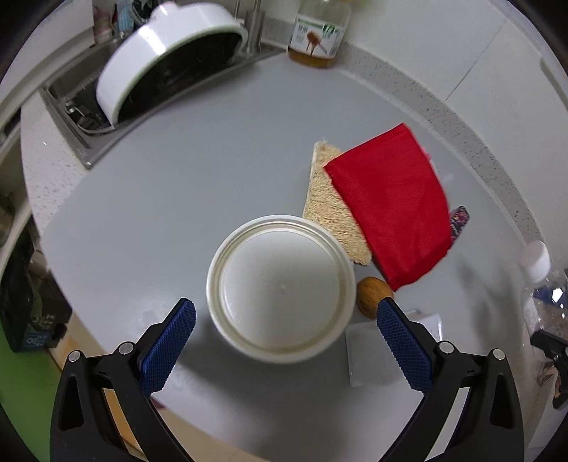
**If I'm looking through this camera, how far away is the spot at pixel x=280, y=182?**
Depth: 0.189 m.

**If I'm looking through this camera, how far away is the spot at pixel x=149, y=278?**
Depth: 0.137 m.

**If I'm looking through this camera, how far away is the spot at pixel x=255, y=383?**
Depth: 0.128 m.

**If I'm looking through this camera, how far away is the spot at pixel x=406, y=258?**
Depth: 0.158 m.

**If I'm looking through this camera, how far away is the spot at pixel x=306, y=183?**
Depth: 0.194 m.

